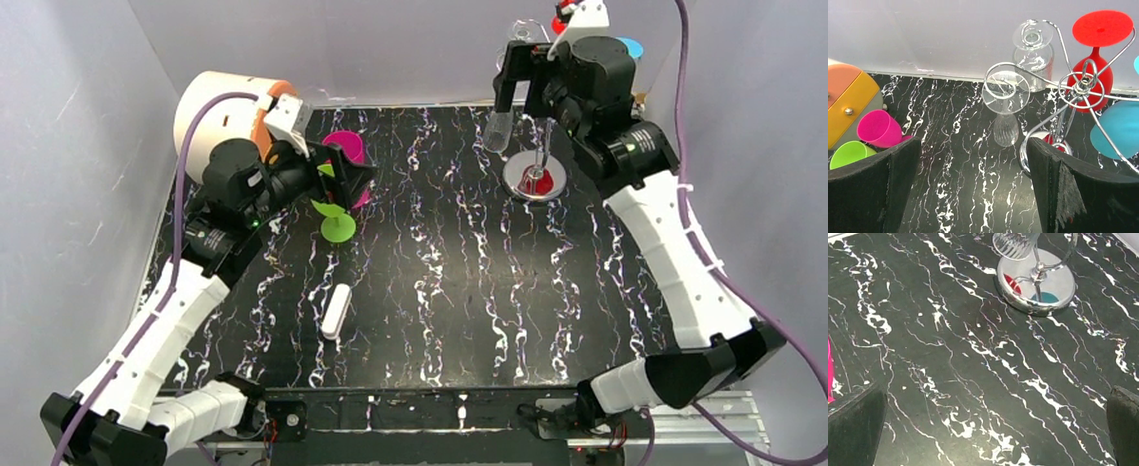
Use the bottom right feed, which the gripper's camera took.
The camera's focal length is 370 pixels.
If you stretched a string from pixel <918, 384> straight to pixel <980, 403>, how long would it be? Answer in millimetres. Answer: I get 88 mm.
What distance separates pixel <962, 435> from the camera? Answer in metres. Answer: Roughly 0.484 m from the viewpoint.
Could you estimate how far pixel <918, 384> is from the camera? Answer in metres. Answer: Roughly 0.509 m from the viewpoint.
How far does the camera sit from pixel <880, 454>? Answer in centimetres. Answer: The depth is 45.0 cm.
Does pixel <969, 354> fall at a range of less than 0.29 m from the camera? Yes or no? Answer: No
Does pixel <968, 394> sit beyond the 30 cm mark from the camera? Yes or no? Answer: Yes
